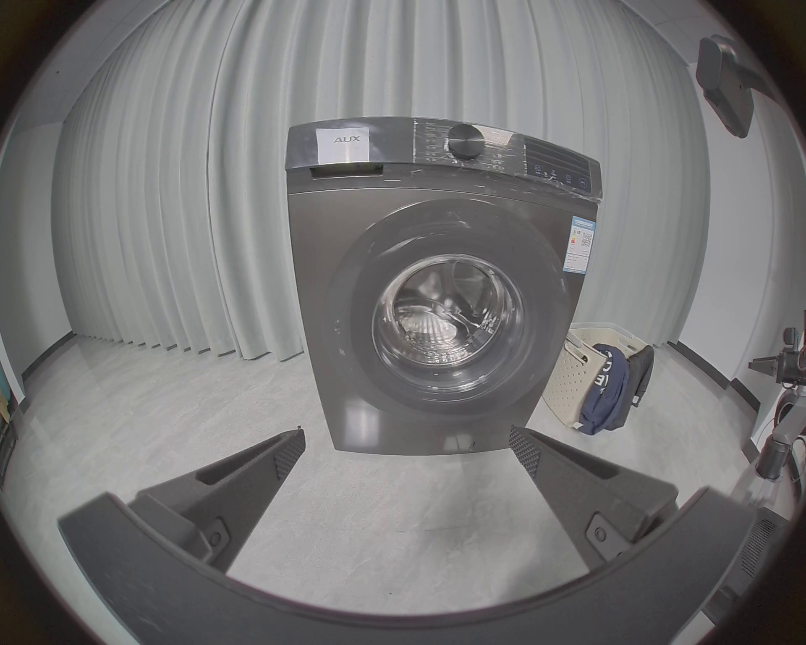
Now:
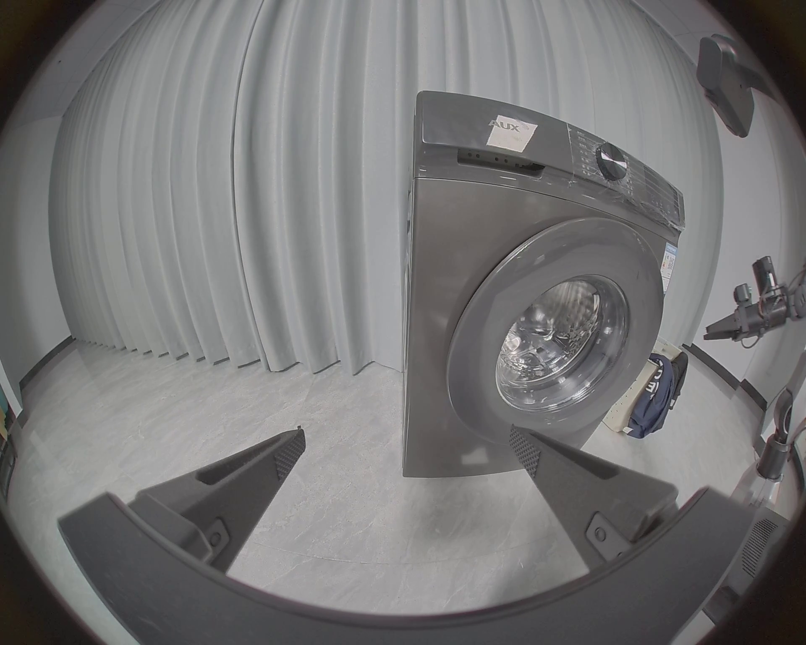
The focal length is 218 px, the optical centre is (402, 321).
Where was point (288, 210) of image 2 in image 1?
[252, 217]
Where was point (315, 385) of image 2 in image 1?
[281, 371]
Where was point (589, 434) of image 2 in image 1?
[522, 425]
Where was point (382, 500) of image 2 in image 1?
[314, 469]
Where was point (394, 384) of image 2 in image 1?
hidden
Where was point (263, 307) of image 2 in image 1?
[236, 301]
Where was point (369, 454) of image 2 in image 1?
[312, 430]
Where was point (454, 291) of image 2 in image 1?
[325, 277]
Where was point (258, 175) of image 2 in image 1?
[229, 187]
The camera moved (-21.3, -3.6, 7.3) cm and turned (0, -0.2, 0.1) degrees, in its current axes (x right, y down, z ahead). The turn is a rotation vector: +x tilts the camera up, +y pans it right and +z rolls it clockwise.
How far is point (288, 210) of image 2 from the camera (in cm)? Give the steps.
In image 1: (252, 217)
Lens distortion: too large to triangulate
Depth ~ 66.7 cm
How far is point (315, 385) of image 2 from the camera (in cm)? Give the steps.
In image 1: (281, 371)
Lens distortion: too large to triangulate
Depth ~ 91.7 cm
